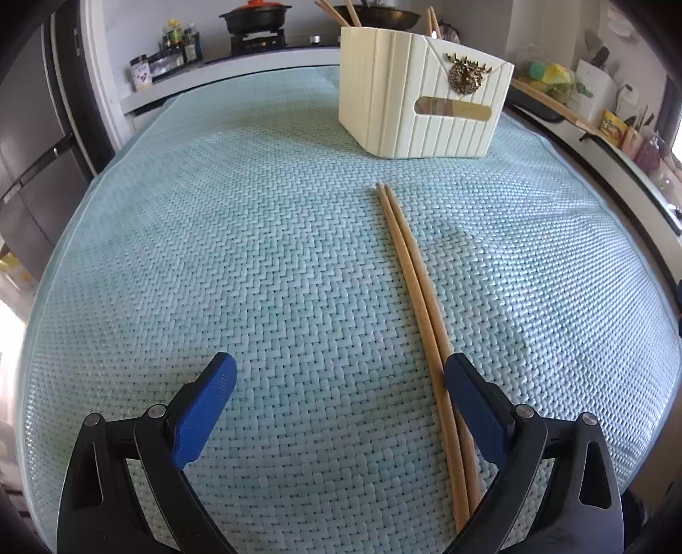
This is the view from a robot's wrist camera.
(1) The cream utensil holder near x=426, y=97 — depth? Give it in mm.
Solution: 177 millimeters.
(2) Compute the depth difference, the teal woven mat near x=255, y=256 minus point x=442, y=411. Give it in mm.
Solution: 54 millimeters.
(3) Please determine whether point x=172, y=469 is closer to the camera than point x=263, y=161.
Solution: Yes.
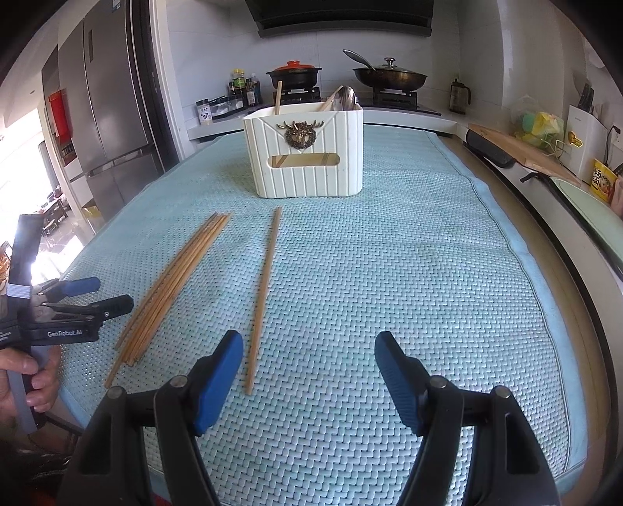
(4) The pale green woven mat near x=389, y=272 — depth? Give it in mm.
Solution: 221 millimeters.
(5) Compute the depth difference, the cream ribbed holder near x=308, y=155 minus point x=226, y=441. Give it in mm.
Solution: 168 millimeters.
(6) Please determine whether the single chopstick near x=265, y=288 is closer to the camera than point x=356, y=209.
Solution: Yes.
